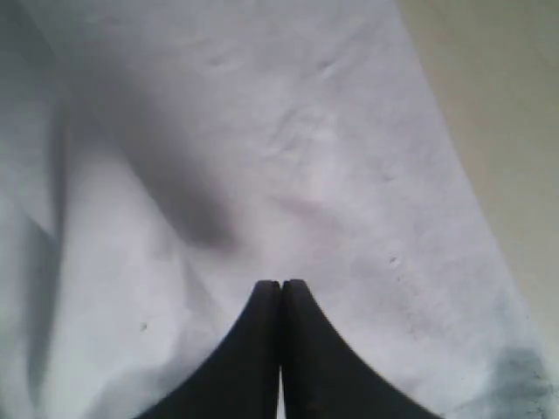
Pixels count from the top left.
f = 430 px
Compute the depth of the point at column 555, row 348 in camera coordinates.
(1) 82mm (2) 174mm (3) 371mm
(2)
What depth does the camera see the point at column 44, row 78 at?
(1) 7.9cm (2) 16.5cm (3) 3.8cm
(2)
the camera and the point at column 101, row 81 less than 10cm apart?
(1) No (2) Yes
(1)
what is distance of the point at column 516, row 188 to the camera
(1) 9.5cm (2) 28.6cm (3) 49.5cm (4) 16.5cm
(4)
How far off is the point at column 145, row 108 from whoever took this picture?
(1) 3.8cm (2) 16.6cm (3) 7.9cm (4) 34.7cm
(2)
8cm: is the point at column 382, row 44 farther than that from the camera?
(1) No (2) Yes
(2)
